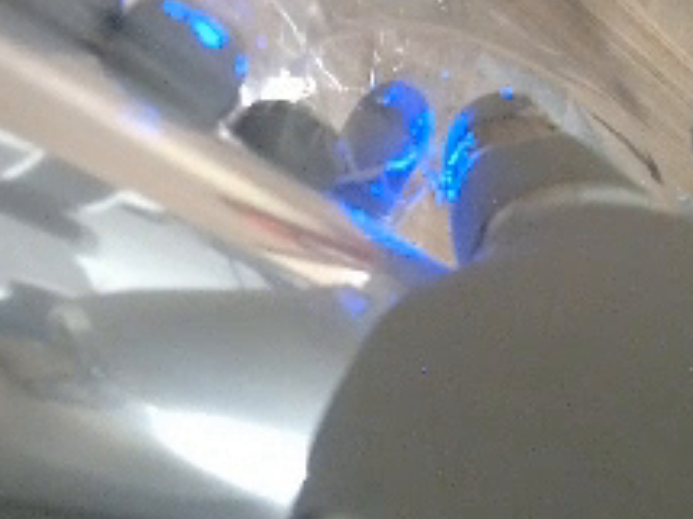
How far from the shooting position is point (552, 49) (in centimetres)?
45.2

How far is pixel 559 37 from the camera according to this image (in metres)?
0.441

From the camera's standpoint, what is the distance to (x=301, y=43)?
390 mm

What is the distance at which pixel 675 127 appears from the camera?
0.534m
